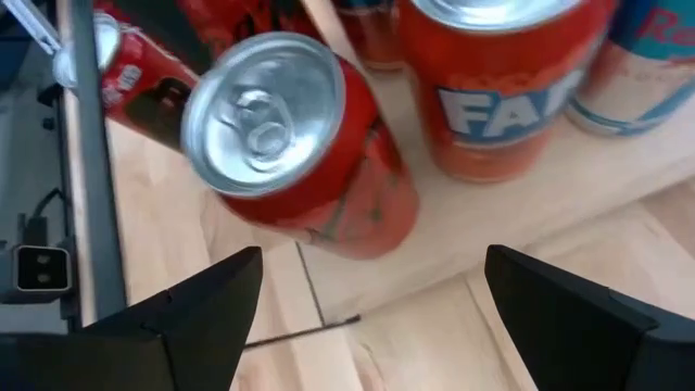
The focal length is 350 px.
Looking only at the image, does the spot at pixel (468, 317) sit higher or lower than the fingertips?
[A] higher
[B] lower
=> B
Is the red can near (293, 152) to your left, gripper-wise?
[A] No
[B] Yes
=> B
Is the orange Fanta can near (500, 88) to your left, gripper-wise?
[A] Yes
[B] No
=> B
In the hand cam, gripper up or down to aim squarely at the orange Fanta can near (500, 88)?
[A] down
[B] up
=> B
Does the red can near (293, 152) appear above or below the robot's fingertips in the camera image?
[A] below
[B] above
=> B
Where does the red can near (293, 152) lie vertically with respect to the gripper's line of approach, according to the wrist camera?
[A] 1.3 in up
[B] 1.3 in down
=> A
